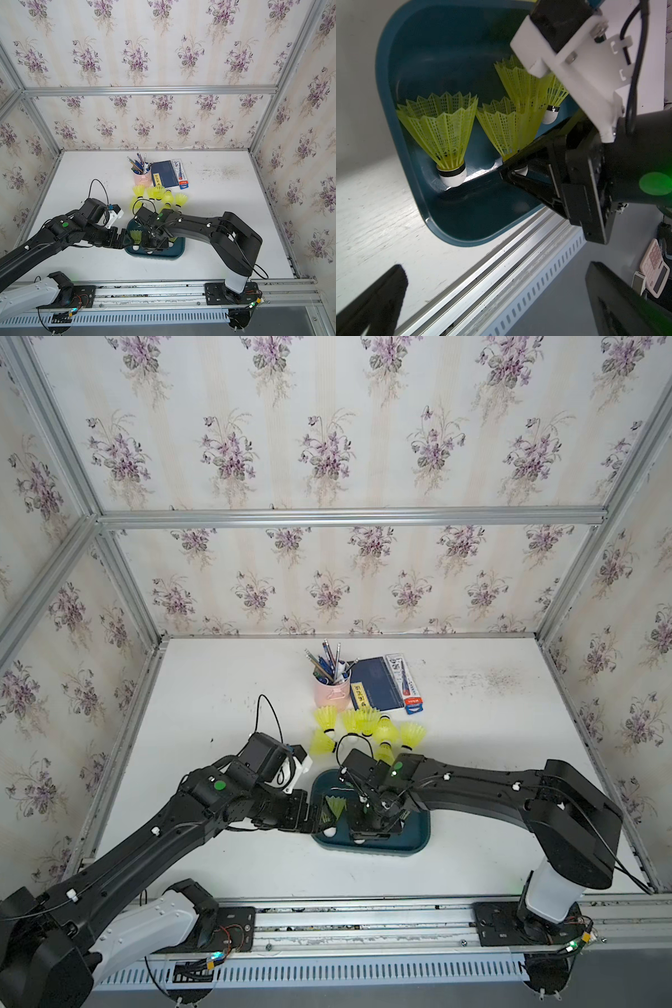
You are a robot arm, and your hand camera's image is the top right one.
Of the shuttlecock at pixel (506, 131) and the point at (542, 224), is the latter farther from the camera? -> Yep
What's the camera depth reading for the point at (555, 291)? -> Around 35.0 centimeters
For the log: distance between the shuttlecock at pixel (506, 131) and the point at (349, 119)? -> Around 12.4 centimeters
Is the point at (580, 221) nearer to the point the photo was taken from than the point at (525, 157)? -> Yep
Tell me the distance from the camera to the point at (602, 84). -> Around 12.0 centimeters
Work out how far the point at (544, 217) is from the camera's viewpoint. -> Around 30.0 centimeters
